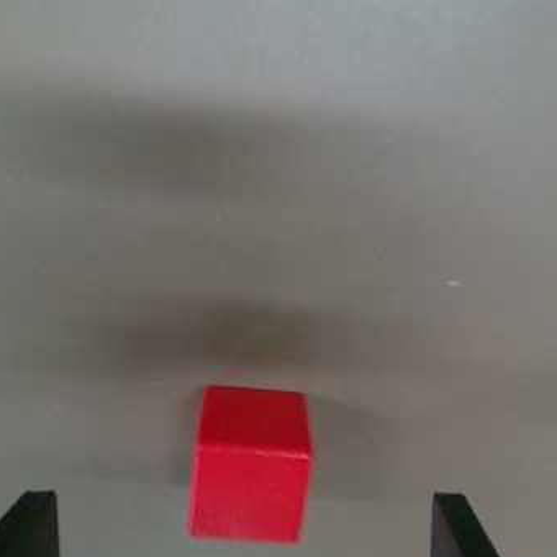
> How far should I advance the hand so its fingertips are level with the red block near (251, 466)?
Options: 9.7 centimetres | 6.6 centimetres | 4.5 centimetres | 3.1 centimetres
9.7 centimetres
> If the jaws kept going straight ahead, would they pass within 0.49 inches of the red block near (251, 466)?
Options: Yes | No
No
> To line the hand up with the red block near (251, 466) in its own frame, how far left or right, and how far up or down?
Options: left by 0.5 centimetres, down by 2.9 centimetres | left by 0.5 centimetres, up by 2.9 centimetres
left by 0.5 centimetres, down by 2.9 centimetres
